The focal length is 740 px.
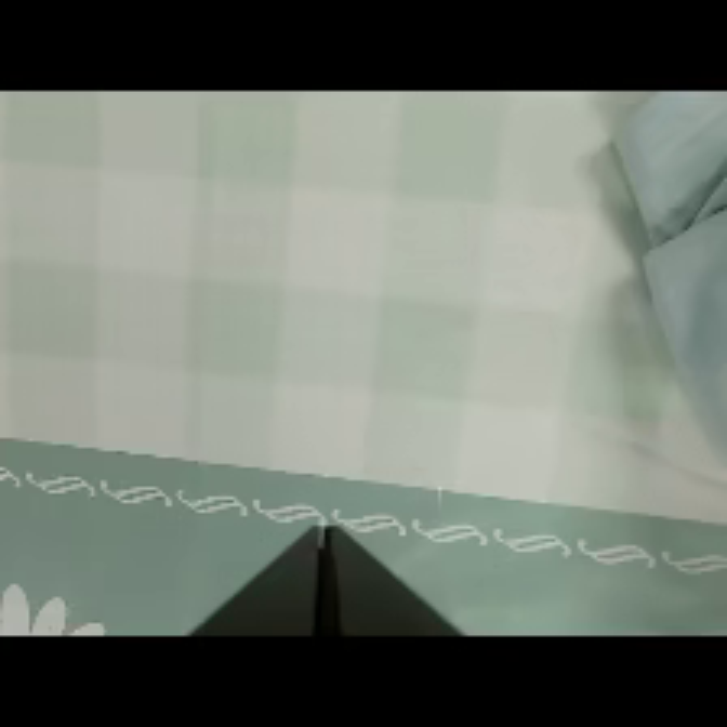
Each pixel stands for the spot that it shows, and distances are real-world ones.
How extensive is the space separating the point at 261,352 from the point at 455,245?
0.304 ft

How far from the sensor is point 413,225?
302mm

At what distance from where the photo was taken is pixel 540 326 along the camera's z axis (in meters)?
0.306

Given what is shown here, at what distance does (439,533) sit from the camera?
33.2 centimetres

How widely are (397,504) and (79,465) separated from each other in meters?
0.146

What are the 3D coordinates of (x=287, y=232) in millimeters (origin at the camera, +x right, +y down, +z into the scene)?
(-12, -72, 308)

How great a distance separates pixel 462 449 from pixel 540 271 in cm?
8.1

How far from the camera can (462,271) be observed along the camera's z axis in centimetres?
30.4

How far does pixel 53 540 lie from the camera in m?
0.352

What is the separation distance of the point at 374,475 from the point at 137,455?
10.7 centimetres

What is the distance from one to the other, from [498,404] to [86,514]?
194mm

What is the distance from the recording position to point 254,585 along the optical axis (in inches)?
6.04

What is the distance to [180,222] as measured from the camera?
0.312m

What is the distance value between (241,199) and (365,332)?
0.246 ft

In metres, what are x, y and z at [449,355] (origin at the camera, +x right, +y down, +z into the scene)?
(0.056, -0.021, 0.313)

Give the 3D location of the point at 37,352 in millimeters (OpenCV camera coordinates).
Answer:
(-124, -23, 332)

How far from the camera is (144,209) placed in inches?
12.28

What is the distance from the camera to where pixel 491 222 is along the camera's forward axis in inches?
11.75
